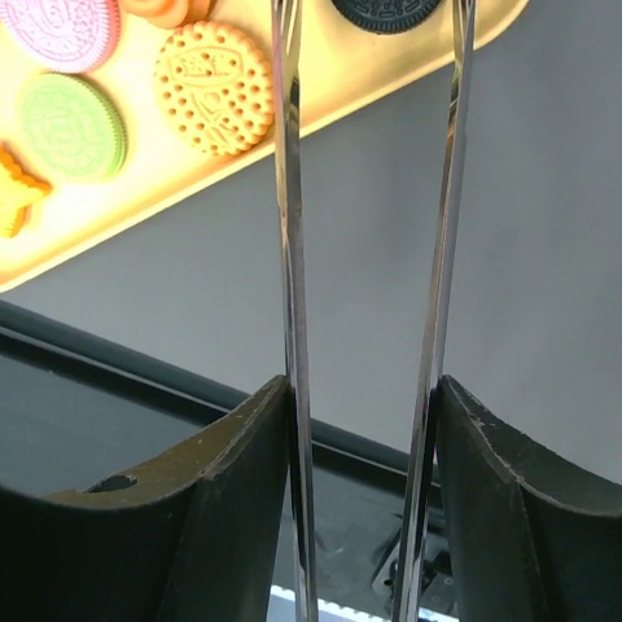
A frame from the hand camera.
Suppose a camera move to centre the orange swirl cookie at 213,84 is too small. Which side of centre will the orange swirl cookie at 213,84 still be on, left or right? left
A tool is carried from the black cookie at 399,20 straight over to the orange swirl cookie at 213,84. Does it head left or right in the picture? left
